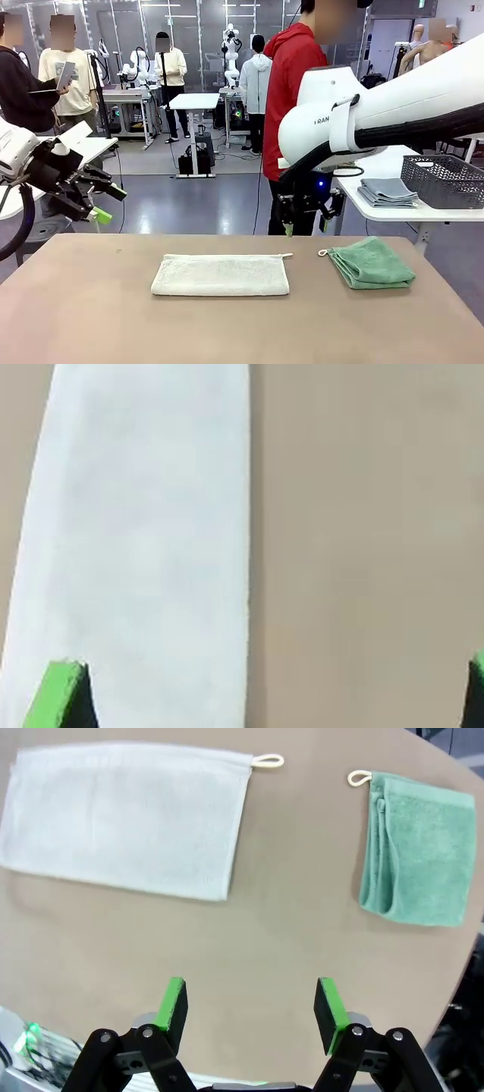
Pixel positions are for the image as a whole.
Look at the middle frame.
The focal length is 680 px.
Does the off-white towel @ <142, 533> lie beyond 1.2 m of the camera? no
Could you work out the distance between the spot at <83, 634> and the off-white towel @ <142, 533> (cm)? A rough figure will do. ~9 cm
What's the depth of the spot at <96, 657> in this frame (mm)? ~457 mm
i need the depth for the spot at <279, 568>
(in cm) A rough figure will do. ~47 cm
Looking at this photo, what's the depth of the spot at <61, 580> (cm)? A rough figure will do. ~49 cm
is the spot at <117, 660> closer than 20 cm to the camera no
